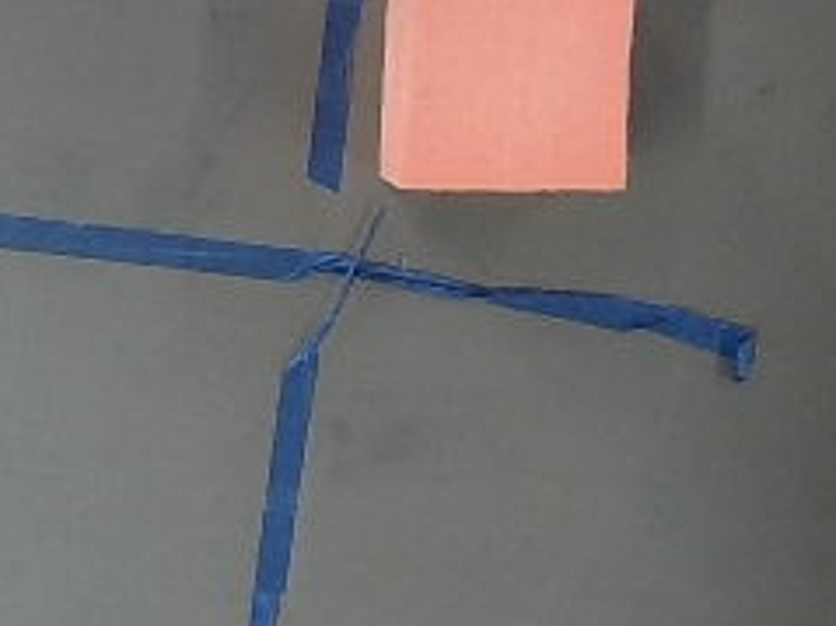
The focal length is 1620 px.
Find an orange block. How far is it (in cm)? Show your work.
Location: (508, 29)
Edges: (387, 61), (628, 66)
Apparent size = √((628 − 387)² + (66 − 61)²) = 241 px
Physical size ≈ 6.2 cm
Distance = focal length × physical size ÷ apparent size = 1620 × 6.2 ÷ 241 = 41.7 cm
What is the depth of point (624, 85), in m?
0.41
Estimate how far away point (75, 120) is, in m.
0.47
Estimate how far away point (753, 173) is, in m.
0.48
